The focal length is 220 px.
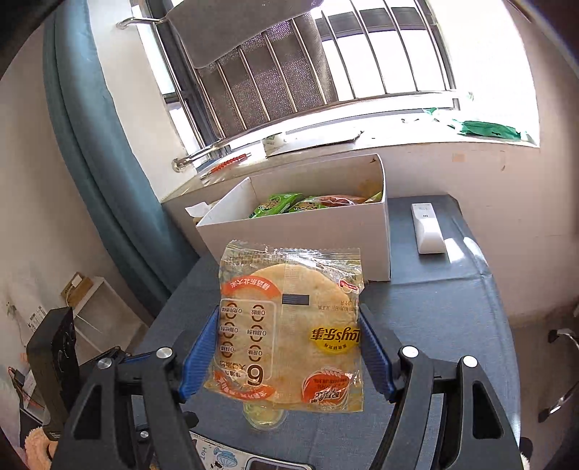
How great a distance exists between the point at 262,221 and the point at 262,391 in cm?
21.9

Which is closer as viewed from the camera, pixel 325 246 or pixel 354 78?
pixel 325 246

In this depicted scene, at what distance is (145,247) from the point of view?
66.2 centimetres

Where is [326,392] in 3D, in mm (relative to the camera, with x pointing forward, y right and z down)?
(89, 19, 67)

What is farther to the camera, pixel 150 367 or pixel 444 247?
pixel 444 247

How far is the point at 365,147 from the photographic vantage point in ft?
1.376

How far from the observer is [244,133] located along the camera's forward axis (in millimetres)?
915

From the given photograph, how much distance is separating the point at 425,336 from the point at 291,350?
0.190m

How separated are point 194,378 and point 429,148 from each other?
51.1 cm

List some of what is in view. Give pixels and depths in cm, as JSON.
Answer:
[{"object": "box", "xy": [308, 228], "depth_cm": 26.4}, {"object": "white remote", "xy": [427, 228], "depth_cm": 29.5}, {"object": "cracker bag", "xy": [290, 325], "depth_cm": 10.0}]

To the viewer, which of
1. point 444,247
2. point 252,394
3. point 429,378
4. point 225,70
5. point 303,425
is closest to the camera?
point 429,378

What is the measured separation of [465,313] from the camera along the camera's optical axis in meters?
0.192

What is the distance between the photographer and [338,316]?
0.100 metres

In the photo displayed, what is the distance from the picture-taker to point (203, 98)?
2.767 feet

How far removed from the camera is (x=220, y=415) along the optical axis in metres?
0.197

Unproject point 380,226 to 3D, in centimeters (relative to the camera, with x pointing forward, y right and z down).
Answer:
(23.4, 10.7, -2.6)

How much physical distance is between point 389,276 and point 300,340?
0.223m

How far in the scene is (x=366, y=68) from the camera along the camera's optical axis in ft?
1.923
